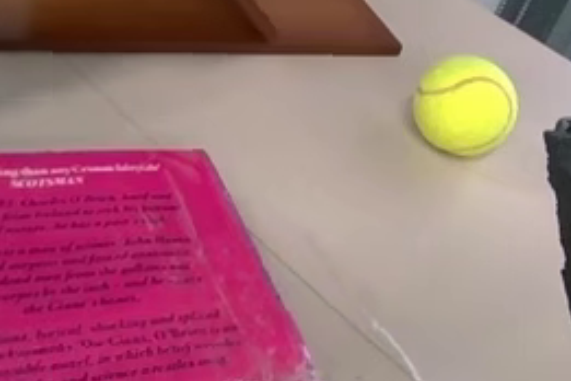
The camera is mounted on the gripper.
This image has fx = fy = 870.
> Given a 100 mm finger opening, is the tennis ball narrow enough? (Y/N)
Y
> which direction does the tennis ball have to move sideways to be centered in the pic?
left
